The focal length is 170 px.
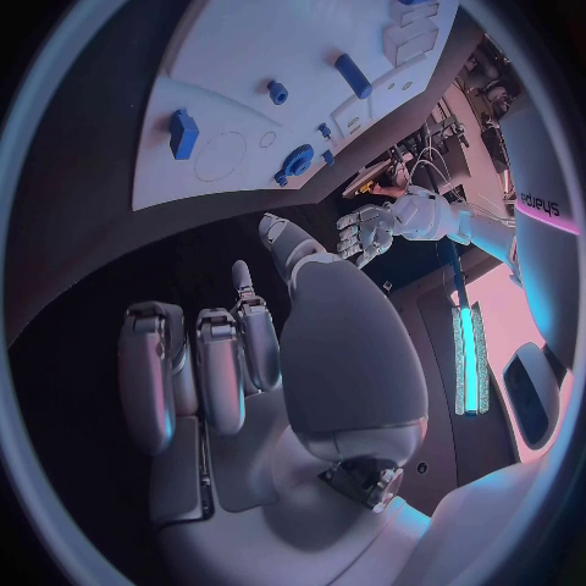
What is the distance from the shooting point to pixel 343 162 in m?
0.43

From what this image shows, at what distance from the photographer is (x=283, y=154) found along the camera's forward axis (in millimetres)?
220

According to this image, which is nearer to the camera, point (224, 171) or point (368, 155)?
point (224, 171)

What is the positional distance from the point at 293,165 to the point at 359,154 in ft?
1.12

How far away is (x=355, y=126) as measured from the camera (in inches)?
8.97

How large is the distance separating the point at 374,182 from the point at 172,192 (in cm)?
194.6

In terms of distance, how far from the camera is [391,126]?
12.20 inches

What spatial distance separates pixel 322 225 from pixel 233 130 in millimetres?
1795

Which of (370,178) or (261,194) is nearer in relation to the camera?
(261,194)

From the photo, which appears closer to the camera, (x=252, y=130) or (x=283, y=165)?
(x=252, y=130)

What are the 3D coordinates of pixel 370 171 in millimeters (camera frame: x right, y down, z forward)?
(816, -964, 1348)

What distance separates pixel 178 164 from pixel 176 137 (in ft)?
0.15

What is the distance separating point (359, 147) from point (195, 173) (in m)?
0.43

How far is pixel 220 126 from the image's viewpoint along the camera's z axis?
0.11 metres

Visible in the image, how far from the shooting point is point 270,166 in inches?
9.08

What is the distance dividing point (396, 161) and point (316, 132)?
1.42m

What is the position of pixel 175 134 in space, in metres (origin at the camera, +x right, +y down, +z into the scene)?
(-0.078, -0.087, 0.076)

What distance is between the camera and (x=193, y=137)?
0.08 m

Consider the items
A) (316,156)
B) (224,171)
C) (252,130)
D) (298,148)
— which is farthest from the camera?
(316,156)

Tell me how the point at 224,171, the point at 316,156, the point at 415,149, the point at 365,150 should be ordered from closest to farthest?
the point at 224,171, the point at 316,156, the point at 365,150, the point at 415,149

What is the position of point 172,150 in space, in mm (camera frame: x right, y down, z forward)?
(-82, -80, 82)

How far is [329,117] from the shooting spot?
0.610ft

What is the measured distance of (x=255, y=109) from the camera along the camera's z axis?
10.5 cm
